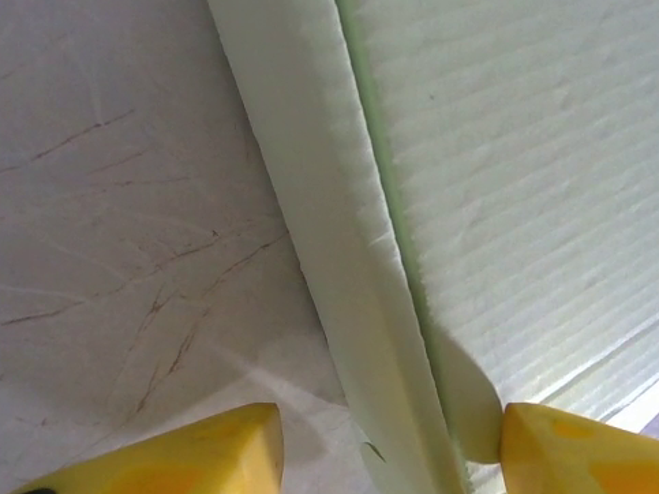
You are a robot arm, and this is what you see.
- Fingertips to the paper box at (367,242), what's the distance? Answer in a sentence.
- Measured from the fingertips, the paper box at (367,242) is 1.4 inches away.
